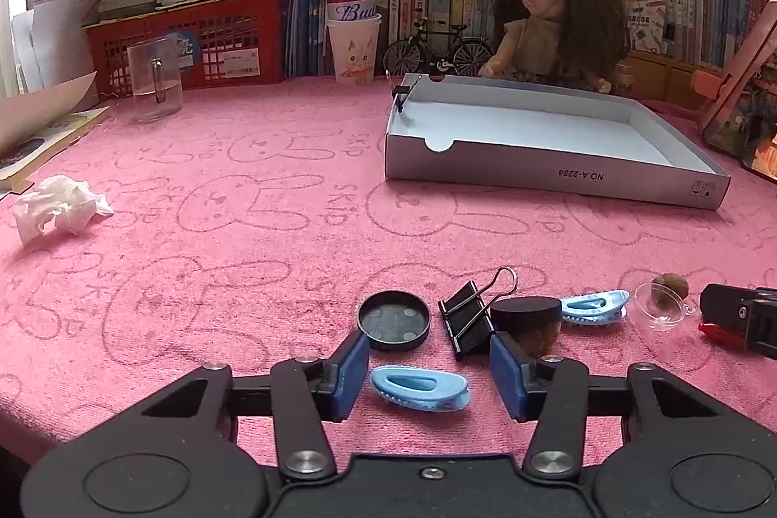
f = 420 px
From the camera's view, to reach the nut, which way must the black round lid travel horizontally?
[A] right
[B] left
A
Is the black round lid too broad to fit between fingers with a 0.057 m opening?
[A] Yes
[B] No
B
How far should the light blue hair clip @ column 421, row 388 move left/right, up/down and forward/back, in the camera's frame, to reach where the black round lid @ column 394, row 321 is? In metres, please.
0.013 m left, 0.019 m up, 0.038 m forward.
